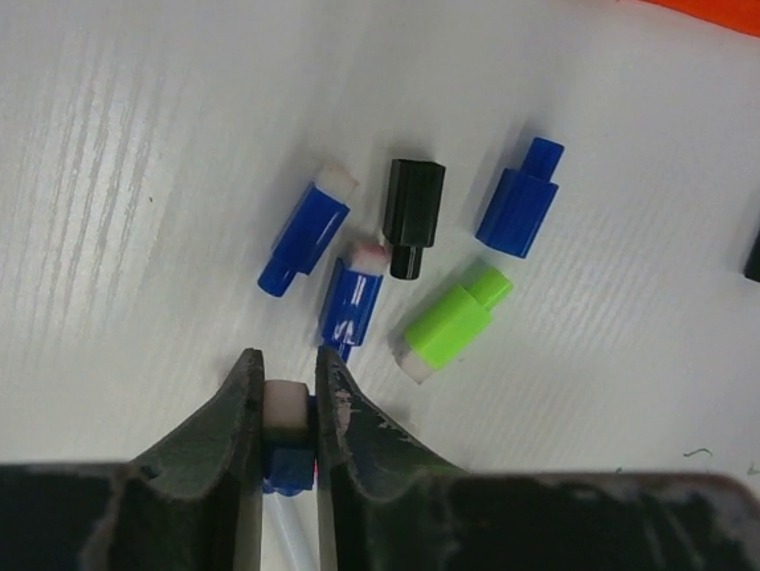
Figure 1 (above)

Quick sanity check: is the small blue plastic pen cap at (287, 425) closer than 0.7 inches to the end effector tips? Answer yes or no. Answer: No
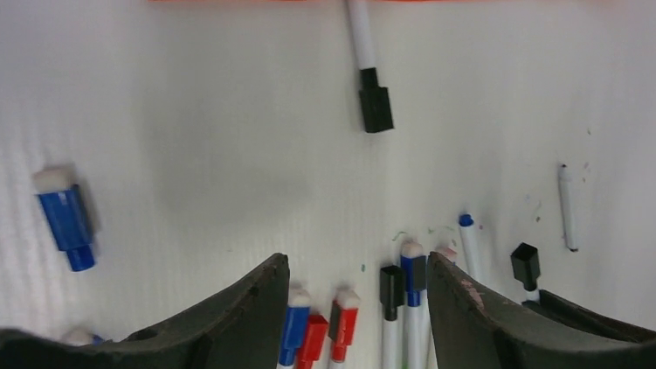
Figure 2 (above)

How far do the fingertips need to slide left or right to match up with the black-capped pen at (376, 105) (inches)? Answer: 0.4 inches to the right
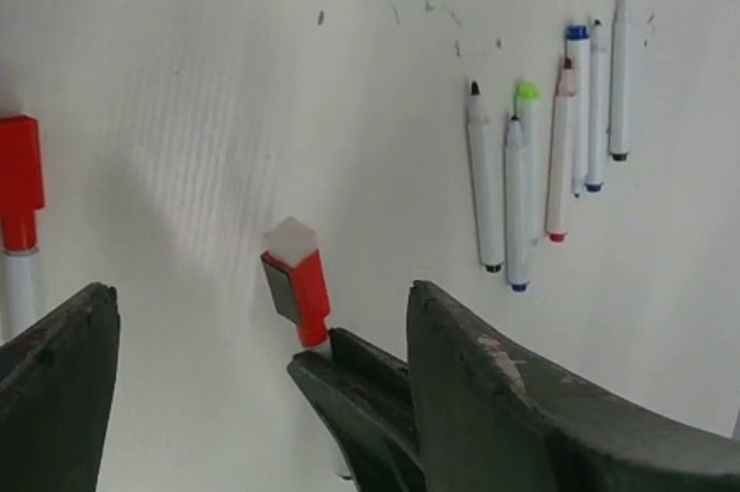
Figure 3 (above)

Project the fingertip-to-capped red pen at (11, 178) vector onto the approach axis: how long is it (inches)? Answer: 1.6 inches
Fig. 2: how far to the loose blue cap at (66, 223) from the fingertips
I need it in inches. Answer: 4.4 inches
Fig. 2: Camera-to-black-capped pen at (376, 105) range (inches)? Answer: 7.7 inches
